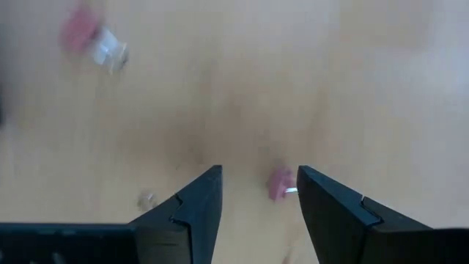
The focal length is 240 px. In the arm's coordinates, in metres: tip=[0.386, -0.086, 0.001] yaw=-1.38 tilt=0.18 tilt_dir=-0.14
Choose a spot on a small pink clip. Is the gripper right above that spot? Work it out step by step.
Small pink clip: pixel (279, 182)
Spot straight below the gripper: (255, 168)
Gap right in the image ≈ 0.013 m
Gap up in the image ≈ -0.009 m
Image right, in the arm's axes = (cos(yaw), sin(yaw)) = (cos(-1.38), sin(-1.38)) = (0.190, -0.982)
Image up, in the arm's axes = (-sin(yaw), cos(yaw)) = (0.982, 0.190)
Move = gap right × image right + gap up × image up = 0.013 × (0.190, -0.982) + (-0.009) × (0.982, 0.190) = (-0.006, -0.014) m
Goal = tip + move = (0.386, -0.086) + (-0.006, -0.014) = (0.380, -0.100) m
Length of the move = √((-0.006)² + (-0.014)²) = 0.015 m
Lined up (within 0.02 m)? 0.015 < 0.02, so yes
